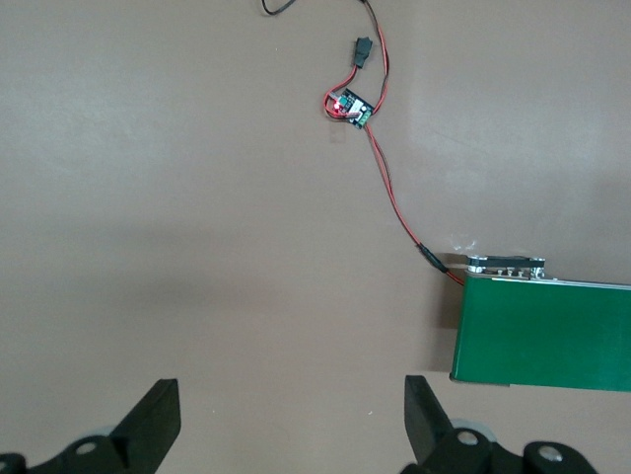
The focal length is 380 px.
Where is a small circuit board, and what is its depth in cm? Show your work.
Location: (353, 106)
Opposite edges: (337, 97), (368, 119)
Span in the image = sqrt((368 - 337)**2 + (119 - 97)**2) = 38 px
True span ~ 5.2 cm
Depth = focal length * true span / span in the image = 380 * 5.2 / 38 = 52.0 cm
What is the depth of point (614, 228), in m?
0.57
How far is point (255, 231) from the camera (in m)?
0.56
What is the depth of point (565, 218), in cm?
56.7
